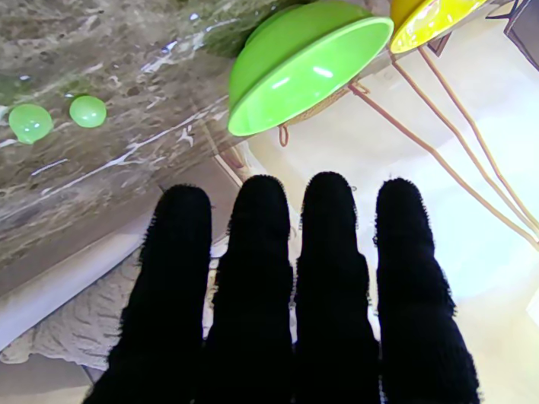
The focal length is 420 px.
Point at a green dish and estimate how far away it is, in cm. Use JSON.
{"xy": [316, 43], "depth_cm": 25.6}
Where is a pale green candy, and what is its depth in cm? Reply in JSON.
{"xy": [31, 123], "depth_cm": 22.3}
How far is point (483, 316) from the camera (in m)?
0.698
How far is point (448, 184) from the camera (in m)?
0.773
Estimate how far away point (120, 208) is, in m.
0.535
